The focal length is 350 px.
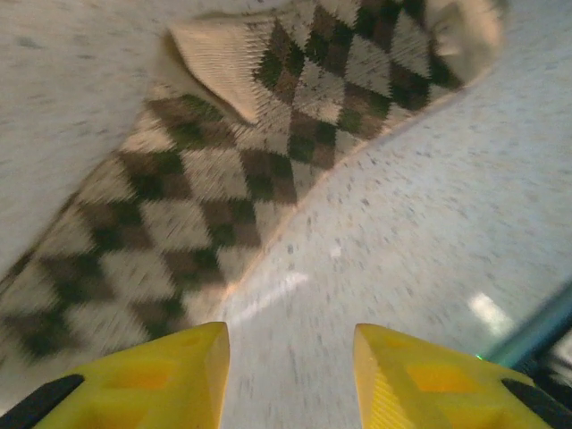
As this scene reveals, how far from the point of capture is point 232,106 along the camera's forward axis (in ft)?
0.491

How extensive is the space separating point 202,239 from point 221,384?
82 mm

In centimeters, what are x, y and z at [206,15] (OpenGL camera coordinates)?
(-3.6, 8.9, -15.4)

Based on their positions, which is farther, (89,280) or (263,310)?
(263,310)

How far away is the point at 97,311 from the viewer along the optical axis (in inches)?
5.87

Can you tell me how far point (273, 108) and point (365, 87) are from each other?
0.049 meters

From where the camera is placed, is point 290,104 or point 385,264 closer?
point 290,104

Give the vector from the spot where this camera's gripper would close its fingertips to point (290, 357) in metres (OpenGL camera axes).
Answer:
(0.001, -0.046, -0.101)

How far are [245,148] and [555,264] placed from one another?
25.0 cm

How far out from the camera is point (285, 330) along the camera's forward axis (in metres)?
0.191

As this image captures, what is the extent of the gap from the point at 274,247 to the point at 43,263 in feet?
0.335

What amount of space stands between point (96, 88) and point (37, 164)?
1.58 inches

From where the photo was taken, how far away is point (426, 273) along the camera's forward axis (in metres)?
0.217

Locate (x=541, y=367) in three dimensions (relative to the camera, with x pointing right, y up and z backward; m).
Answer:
(0.196, -0.118, -0.264)

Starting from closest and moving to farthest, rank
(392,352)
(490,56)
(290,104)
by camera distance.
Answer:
(392,352), (290,104), (490,56)

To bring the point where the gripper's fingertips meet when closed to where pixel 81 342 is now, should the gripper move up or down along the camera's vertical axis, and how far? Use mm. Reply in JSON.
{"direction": "down", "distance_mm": 21}

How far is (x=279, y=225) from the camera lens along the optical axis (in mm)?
171

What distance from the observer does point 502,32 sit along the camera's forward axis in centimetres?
17.9

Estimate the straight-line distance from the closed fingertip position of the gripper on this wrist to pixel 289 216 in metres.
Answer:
0.085

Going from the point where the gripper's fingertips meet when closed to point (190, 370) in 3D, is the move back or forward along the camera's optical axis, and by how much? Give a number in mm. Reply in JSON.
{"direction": "back", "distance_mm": 27}

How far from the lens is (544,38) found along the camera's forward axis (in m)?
0.221

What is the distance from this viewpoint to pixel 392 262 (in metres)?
0.208

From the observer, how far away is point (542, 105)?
0.750 ft

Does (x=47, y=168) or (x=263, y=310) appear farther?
(x=263, y=310)

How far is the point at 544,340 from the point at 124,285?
0.299 meters

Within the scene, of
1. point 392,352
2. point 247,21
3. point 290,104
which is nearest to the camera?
point 392,352

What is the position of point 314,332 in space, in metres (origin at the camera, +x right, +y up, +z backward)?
(0.016, -0.067, -0.197)
